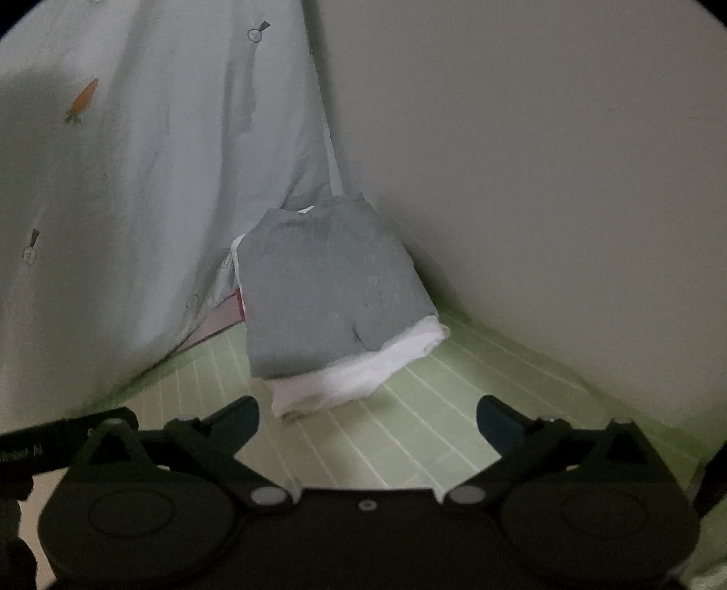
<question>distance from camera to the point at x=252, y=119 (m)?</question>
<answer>0.46 metres.</answer>
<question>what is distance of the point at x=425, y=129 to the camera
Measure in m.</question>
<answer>0.35 metres.</answer>
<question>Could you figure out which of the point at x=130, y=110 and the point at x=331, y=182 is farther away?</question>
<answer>The point at x=331, y=182.</answer>
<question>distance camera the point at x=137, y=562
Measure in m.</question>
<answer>0.03 metres.</answer>
